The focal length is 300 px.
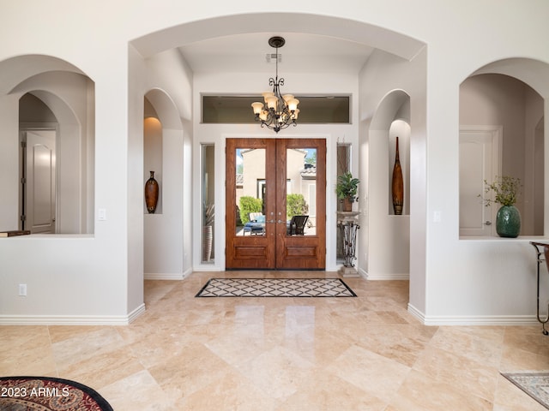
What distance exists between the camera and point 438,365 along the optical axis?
7.66 ft

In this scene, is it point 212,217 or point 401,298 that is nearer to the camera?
point 401,298

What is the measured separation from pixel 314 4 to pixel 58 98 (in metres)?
3.46

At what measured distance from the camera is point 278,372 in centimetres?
221

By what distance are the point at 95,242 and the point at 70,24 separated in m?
2.28

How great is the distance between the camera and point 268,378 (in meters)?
2.14

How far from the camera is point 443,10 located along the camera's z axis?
313 cm

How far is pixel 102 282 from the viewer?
3094 mm

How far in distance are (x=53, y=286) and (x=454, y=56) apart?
15.8ft

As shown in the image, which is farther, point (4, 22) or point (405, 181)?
point (405, 181)

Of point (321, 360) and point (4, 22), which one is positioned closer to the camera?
point (321, 360)

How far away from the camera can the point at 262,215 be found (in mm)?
5543

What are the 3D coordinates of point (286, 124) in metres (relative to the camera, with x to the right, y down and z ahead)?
(0.20, -1.32, 4.86)

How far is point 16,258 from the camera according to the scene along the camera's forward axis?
3107mm

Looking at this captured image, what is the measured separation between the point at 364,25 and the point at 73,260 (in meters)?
3.89

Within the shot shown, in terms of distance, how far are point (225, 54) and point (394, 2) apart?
8.69 ft

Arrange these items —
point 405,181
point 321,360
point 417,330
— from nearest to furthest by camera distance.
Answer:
point 321,360 → point 417,330 → point 405,181

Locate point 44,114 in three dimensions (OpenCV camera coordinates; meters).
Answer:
(-3.77, -1.49, 4.89)

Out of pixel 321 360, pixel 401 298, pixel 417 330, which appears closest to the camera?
pixel 321 360

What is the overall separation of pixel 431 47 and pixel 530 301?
2.88 meters

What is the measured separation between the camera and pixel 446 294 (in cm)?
314

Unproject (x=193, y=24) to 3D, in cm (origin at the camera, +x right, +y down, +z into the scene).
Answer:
(-84, -188, 309)

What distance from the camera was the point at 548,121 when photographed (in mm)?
3379
